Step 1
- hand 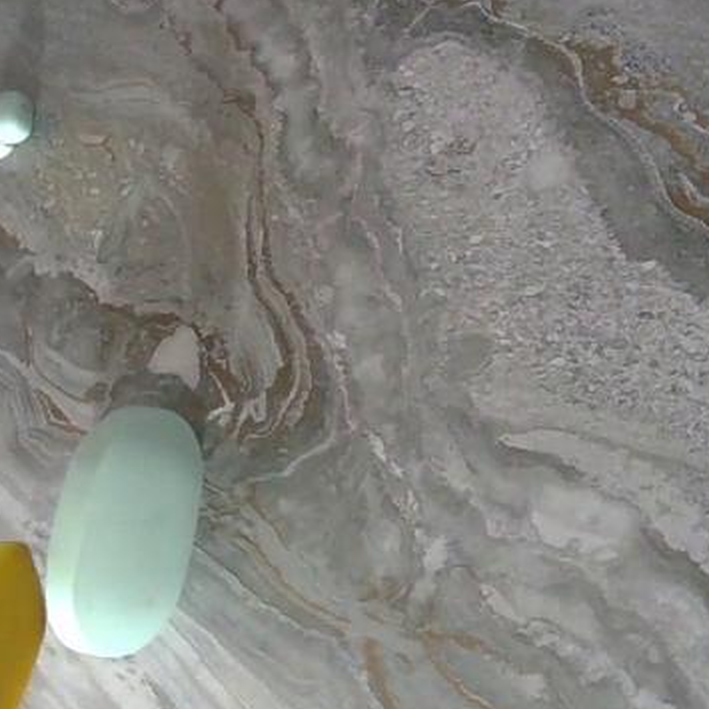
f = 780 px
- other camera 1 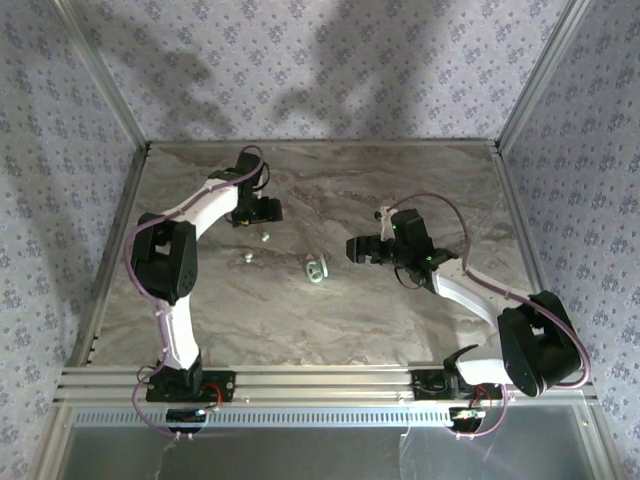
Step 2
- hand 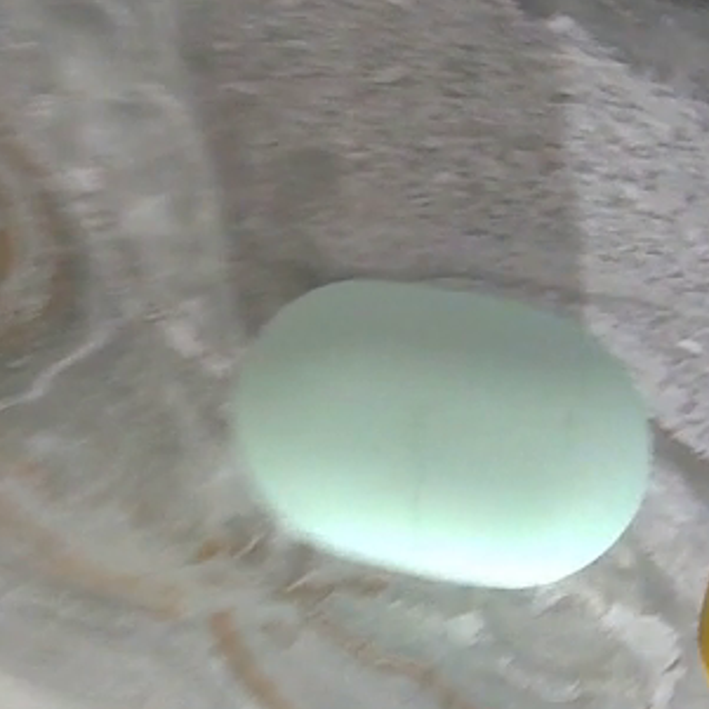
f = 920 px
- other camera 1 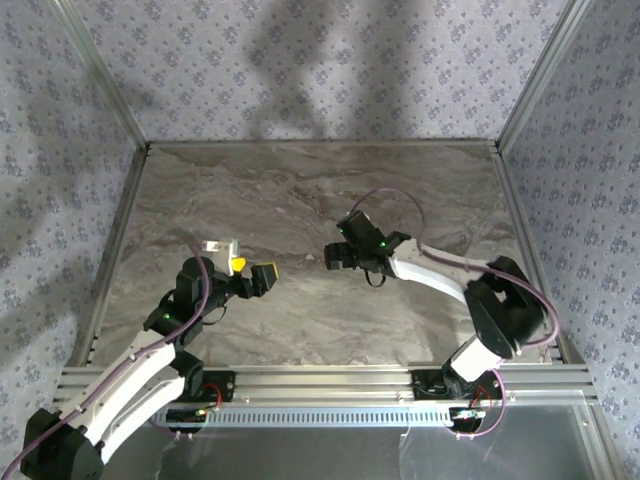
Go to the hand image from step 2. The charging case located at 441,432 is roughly 6 cm across.
